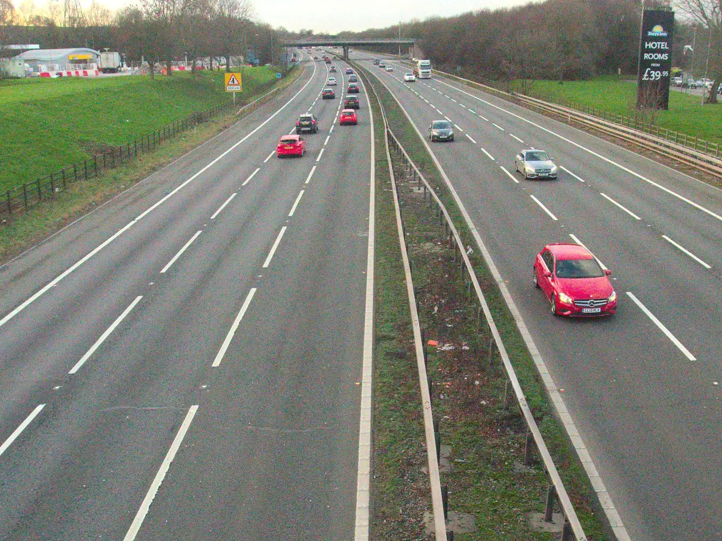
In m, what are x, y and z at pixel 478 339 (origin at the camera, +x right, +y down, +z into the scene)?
(2.78, 1.63, 16.89)

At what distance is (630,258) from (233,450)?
15.6 metres

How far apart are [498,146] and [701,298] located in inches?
1135

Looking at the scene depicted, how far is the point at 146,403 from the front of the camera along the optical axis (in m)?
14.5

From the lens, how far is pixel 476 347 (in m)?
16.5

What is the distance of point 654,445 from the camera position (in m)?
12.2

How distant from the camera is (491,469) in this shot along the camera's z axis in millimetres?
11516

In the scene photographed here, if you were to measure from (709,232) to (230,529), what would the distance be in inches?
857

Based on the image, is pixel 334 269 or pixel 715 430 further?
pixel 334 269

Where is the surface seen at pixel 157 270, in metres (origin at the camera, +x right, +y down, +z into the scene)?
(-6.49, 0.02, 23.48)

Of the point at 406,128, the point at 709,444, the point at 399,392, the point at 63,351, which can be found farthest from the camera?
the point at 406,128

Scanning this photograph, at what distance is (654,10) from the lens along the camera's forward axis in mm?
55526

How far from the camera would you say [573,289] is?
60.2 ft

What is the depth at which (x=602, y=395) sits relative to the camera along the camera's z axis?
14.1 m

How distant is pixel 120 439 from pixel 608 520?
27.9ft

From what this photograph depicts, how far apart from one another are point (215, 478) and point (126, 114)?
5948 centimetres

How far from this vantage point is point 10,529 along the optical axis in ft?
35.1

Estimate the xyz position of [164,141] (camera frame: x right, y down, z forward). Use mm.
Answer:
(-14409, -9500, 54501)

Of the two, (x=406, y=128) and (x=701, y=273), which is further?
(x=406, y=128)

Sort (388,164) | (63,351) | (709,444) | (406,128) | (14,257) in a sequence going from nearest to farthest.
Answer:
(709,444) → (63,351) → (14,257) → (388,164) → (406,128)

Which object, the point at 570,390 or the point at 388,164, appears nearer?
the point at 570,390

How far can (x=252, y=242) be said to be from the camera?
1042 inches

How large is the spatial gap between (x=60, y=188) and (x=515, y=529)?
32.5m
